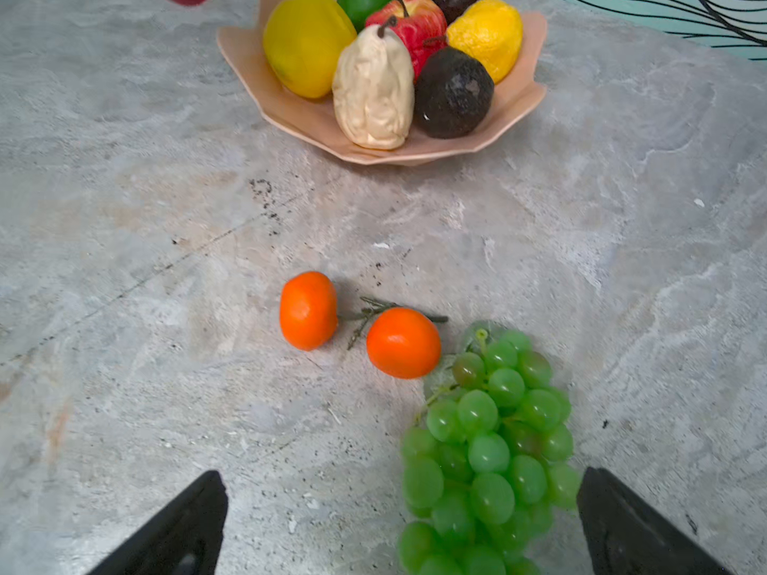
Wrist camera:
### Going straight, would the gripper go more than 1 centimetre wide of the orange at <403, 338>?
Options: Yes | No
Yes

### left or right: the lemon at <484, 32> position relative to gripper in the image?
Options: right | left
right

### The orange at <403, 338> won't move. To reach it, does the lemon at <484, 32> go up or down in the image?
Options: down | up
down

